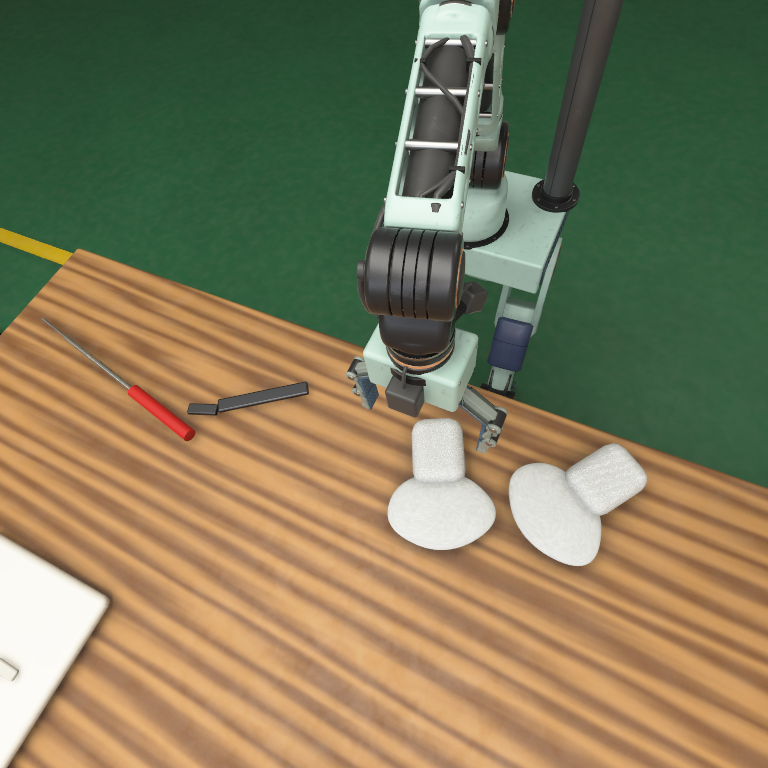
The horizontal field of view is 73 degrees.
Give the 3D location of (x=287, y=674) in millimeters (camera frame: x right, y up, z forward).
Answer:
(-147, -442, 786)

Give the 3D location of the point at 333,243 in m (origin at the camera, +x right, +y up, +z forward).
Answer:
(-0.218, 0.605, 2.226)

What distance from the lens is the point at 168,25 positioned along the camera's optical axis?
3.192 meters

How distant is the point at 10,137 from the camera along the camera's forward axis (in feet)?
9.235

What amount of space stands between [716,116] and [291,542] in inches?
105.46

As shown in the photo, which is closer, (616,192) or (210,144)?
(616,192)

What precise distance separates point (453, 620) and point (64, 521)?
2.325 feet

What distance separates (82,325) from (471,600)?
98.8cm

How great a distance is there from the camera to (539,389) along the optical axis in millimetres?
1814

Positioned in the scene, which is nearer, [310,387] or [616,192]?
[310,387]

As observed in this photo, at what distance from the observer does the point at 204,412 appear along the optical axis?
0.999 m

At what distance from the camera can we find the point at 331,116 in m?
2.625

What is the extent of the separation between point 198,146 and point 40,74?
135.7 centimetres

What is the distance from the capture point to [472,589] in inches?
32.10

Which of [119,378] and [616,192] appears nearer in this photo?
[119,378]

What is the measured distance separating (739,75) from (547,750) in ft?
9.918

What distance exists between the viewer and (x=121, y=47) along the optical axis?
10.262 ft

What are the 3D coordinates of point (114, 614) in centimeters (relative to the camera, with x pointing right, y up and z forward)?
(-44.4, -38.0, 85.2)

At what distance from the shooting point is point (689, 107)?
7.864 feet

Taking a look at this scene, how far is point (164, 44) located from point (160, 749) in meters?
3.611

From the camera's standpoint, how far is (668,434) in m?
1.694

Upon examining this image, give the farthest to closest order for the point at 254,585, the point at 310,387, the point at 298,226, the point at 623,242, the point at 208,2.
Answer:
1. the point at 208,2
2. the point at 298,226
3. the point at 623,242
4. the point at 310,387
5. the point at 254,585

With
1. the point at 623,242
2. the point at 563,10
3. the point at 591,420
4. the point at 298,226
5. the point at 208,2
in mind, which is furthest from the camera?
the point at 208,2
